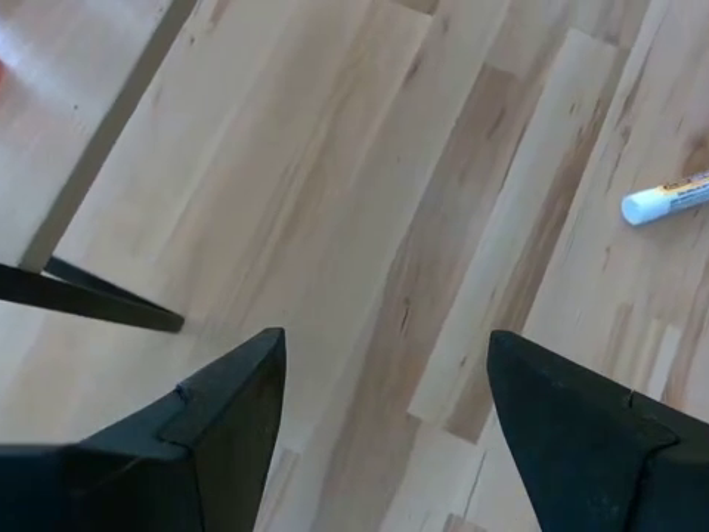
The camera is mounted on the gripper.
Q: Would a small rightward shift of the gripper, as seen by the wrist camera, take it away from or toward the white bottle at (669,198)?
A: Toward.
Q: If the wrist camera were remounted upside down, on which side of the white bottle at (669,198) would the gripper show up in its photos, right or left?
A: Right.
